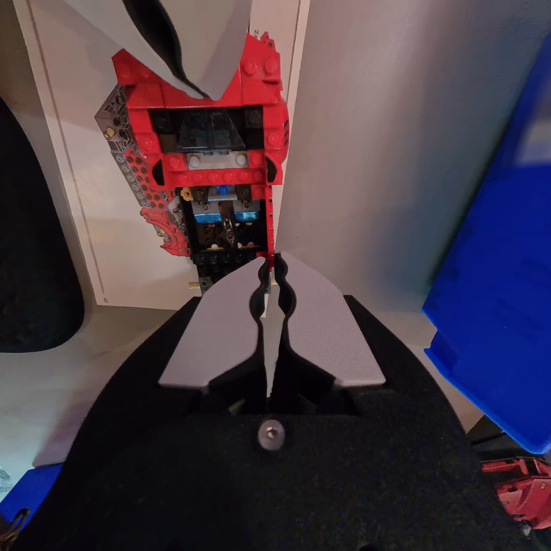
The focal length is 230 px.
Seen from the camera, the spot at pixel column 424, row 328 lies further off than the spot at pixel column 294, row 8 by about 10.3 cm.
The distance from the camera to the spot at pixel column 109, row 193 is 13.9 cm.
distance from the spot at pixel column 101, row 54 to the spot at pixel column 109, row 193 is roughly 6.5 cm
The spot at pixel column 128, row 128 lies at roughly 12.4 cm from the camera.
